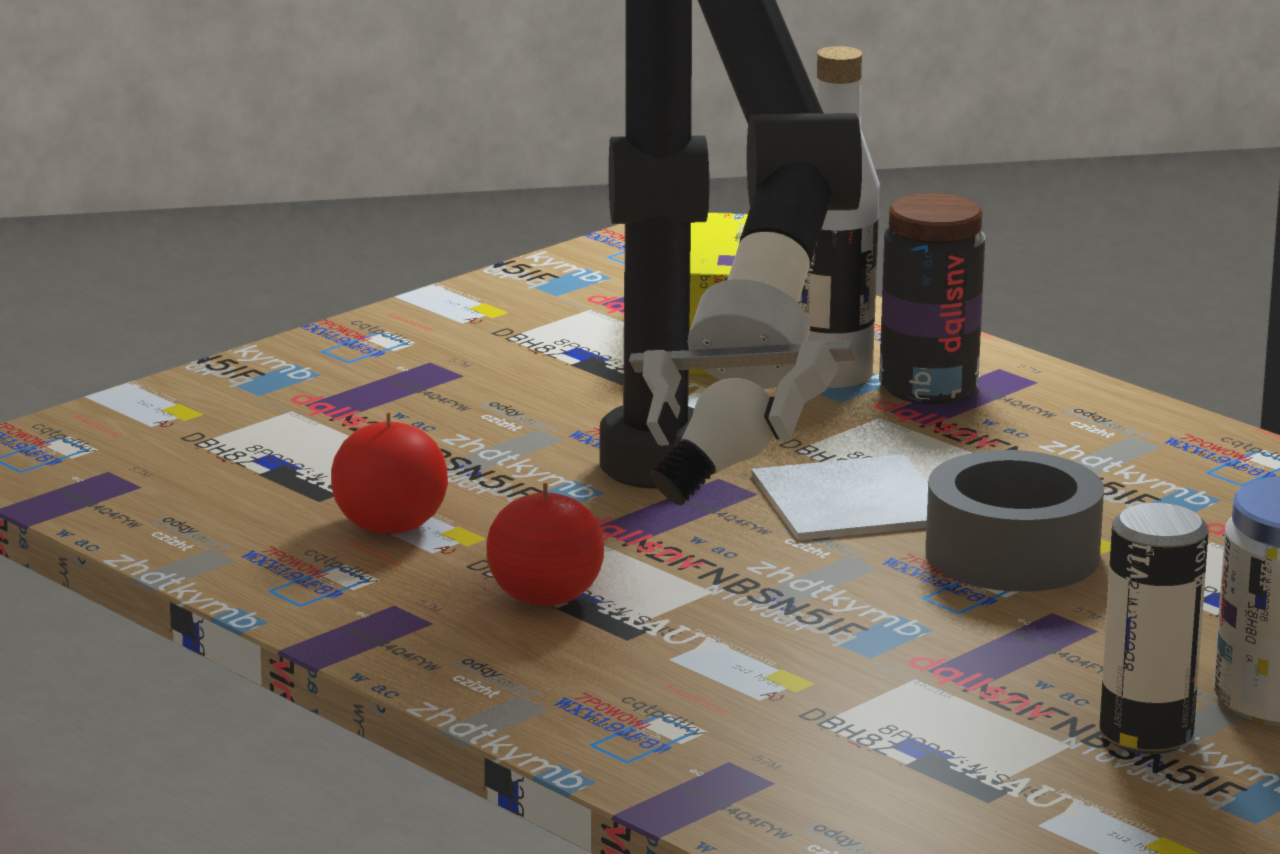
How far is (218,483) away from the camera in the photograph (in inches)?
99.16

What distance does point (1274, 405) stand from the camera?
4.185m

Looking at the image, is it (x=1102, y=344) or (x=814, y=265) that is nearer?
(x=814, y=265)

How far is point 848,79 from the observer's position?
2613 millimetres

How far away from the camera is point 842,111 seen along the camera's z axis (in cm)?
262.1

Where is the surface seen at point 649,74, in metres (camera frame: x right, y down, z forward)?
(0.006, -0.220, 2.434)

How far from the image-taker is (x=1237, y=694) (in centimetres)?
221.6

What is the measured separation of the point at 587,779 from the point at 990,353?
703 mm

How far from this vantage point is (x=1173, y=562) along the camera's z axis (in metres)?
2.132

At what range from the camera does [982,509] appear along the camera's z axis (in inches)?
93.46

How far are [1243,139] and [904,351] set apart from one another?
2.769 metres

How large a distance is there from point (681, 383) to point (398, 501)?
0.215 m

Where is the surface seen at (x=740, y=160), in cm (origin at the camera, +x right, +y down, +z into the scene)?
(13.4, -35.4, 518.0)

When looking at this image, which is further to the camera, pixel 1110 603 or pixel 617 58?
pixel 617 58

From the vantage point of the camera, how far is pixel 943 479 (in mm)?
2416

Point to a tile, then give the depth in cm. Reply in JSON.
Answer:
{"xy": [846, 496], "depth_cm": 249.6}

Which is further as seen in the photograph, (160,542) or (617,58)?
(617,58)

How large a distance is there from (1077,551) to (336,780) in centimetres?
135.4

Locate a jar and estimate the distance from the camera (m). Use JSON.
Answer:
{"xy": [932, 298], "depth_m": 2.620}
